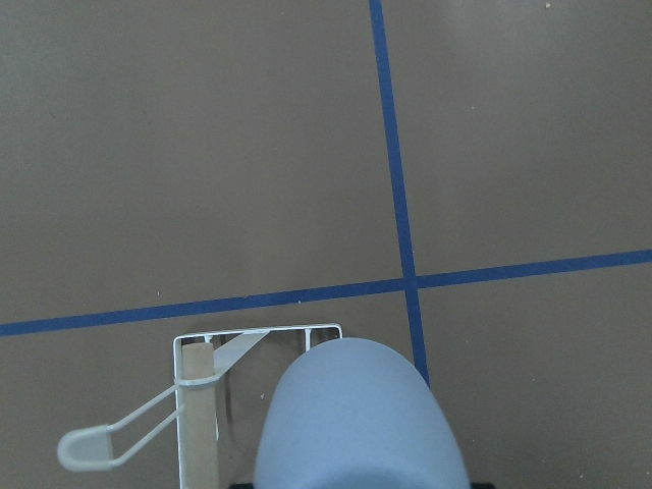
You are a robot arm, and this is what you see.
1. Which is closest to the camera between point <433, 414> and point <22, 384>?
(A) point <433, 414>
(B) point <22, 384>
(A)
2. Depth estimate for point <55, 224>, please.
(A) 392 mm
(B) 215 mm
(A)
3. Depth of point <126, 171> from the viewer?
(A) 601 mm
(B) 392 mm
(B)
4. Along the viewing direction, how far away is point <268, 379>?
(A) 762 mm
(B) 377 mm
(B)
5. Tell me the distance between the camera and point <268, 365>.
(A) 377 mm
(B) 827 mm
(A)
6. Determine whether point <349, 248> is positioned at a distance of less than 200 mm from the camera.
(A) No
(B) Yes
(A)
